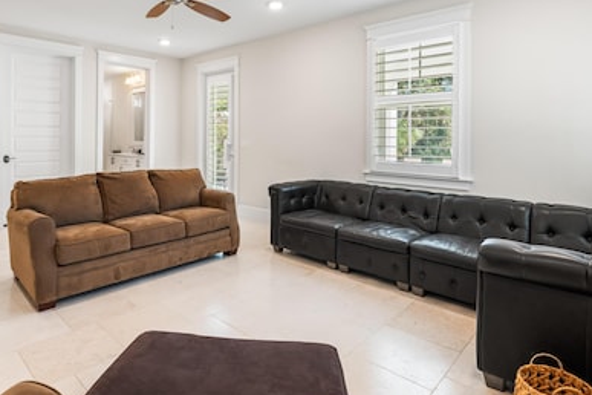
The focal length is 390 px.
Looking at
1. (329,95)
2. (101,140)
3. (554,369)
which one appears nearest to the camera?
(554,369)

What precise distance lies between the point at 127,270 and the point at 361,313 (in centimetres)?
185

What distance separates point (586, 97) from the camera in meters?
3.18

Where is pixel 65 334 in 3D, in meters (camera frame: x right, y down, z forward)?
(-1.44, 0.84, 2.38)

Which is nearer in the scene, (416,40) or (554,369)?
(554,369)

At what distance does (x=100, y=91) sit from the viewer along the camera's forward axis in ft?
17.4

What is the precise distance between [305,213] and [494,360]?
7.55 ft

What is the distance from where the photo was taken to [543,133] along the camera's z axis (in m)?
3.39

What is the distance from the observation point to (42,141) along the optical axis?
5.00 metres

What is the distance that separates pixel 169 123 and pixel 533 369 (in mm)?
5859

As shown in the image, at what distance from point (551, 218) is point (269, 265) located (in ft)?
7.56

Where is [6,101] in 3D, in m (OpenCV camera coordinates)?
(-3.73, -1.23, 4.51)

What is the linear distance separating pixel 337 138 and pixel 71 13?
11.1 feet

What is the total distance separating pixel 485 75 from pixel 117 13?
384 cm

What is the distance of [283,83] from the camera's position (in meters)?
5.08

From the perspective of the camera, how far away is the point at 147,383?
1324mm

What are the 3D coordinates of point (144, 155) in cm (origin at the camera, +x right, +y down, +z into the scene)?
(-257, -73, 625)

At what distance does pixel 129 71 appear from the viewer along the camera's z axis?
6717 mm

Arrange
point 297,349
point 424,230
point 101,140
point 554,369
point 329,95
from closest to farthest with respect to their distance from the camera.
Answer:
point 297,349, point 554,369, point 424,230, point 329,95, point 101,140

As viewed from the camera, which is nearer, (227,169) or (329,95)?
(329,95)

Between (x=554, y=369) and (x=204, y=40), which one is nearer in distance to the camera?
(x=554, y=369)

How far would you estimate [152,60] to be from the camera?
19.4ft

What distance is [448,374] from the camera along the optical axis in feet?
7.41
